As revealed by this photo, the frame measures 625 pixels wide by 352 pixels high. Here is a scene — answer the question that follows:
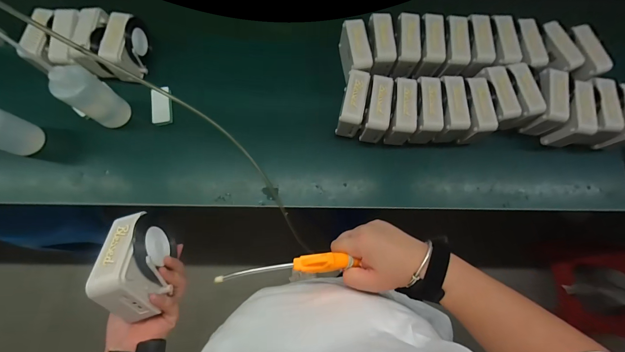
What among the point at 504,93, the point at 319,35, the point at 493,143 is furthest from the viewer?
the point at 319,35

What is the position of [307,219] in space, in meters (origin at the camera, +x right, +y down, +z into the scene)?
(-0.011, 0.103, 0.670)

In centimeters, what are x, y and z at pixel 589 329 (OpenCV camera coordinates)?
(107.1, 59.3, 107.8)

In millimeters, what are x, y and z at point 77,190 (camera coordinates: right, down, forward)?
(-517, 31, 613)

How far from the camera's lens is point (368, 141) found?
2.097ft

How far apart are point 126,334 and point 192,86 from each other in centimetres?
54.5

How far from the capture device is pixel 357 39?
618mm

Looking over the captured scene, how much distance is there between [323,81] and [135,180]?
51.6 cm

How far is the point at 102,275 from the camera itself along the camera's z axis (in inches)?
13.30

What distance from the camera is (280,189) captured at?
2.077ft

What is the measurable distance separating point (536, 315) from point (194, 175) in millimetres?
634

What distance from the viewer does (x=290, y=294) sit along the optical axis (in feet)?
1.17

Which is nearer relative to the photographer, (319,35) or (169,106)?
(169,106)

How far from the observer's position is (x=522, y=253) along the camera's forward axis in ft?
4.16

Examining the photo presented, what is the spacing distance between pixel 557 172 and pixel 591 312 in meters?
0.81

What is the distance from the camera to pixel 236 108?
2.385 ft

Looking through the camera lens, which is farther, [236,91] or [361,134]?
[236,91]

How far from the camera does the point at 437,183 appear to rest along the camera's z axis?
0.65 meters

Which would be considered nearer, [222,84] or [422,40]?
[422,40]

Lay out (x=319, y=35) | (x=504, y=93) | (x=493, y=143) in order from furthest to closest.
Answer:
(x=319, y=35)
(x=493, y=143)
(x=504, y=93)

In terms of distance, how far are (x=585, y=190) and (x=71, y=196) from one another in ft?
3.81

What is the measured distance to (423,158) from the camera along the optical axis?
65.6 cm

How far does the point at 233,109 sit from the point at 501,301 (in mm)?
665
